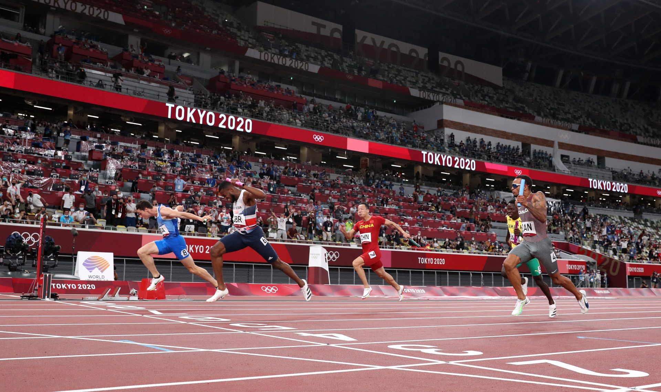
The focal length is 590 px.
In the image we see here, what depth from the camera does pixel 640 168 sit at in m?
64.9

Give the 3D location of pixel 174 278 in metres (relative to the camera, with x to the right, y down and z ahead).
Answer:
(-6.09, 3.22, 23.16)

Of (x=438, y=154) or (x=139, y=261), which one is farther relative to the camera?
(x=438, y=154)

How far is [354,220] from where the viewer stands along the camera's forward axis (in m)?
31.5

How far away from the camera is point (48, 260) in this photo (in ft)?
60.4

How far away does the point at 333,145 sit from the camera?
141 ft

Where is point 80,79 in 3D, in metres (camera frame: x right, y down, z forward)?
(-14.25, -6.66, 33.91)

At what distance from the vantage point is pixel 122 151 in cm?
2961

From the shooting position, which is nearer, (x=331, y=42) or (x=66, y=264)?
(x=66, y=264)

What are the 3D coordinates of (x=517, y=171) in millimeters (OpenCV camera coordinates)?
(16427, -2112, 52062)

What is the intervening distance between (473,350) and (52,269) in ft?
59.3

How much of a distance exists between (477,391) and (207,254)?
21264 mm

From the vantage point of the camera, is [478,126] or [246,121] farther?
[478,126]

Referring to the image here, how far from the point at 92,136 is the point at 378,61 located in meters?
34.0

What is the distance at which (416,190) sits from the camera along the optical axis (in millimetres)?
42781

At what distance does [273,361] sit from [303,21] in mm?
53489

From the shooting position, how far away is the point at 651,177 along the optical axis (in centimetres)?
6166

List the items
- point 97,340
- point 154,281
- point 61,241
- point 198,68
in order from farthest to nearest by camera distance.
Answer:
point 198,68 > point 61,241 > point 154,281 > point 97,340

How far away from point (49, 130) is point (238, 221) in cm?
2238

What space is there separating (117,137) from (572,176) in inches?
1629

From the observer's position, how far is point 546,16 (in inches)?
2421

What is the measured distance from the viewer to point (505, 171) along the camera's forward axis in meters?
51.1

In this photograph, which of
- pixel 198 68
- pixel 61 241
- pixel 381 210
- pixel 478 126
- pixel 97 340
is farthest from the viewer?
pixel 478 126
